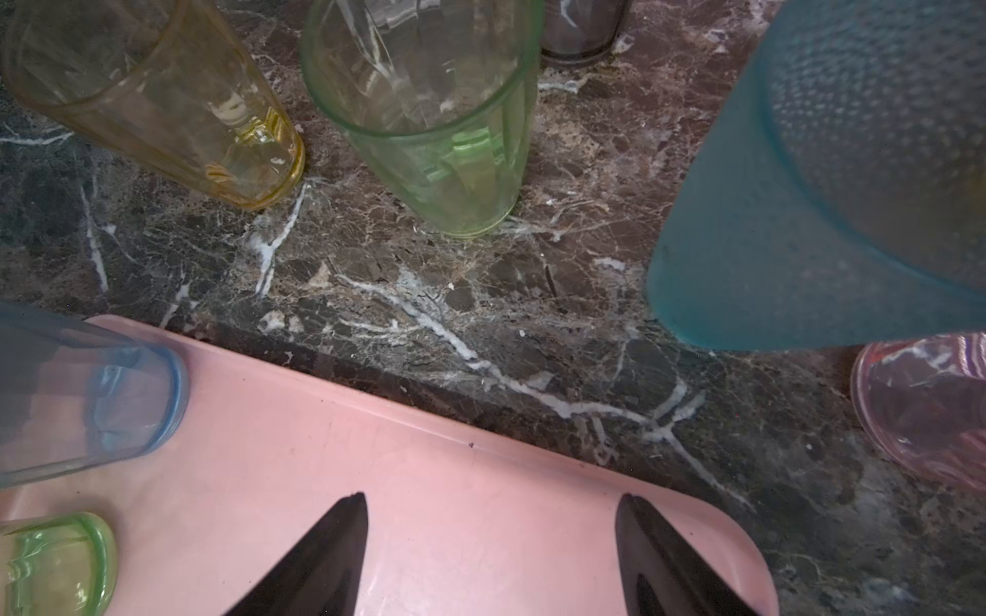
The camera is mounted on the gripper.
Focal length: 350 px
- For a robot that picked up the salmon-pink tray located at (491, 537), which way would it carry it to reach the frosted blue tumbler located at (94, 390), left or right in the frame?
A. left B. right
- A
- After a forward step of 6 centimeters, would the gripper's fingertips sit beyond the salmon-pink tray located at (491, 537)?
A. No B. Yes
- B
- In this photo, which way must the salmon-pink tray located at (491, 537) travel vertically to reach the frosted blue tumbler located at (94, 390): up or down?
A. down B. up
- B
